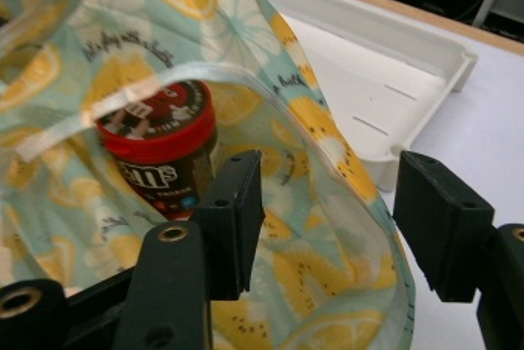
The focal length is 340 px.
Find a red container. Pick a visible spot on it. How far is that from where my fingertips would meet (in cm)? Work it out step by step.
Where the fingertips would meet: at (326, 190), depth ≈ 11.2 cm
Red container: at (157, 134), depth ≈ 16.7 cm
Forward = object depth - fingertip depth = 16.7 - 11.2 = 5.5 cm
Right of the fingertips ≈ -8.0 cm
Down from the fingertips ≈ -2.4 cm
Straight-line distance = √(forward² + right² + down²) = √(5.5² + (-8.0)² + (-2.4)²) = 10.0 cm
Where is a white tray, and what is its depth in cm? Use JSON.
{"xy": [390, 68], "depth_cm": 35.4}
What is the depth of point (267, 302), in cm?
17.4
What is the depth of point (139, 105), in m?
0.180
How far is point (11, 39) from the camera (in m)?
0.194
